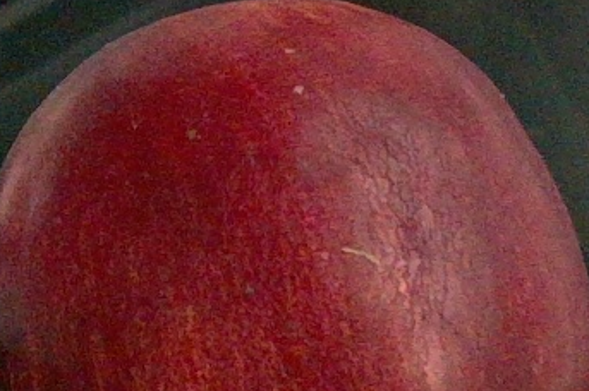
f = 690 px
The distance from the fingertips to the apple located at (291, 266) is 0.04 m.
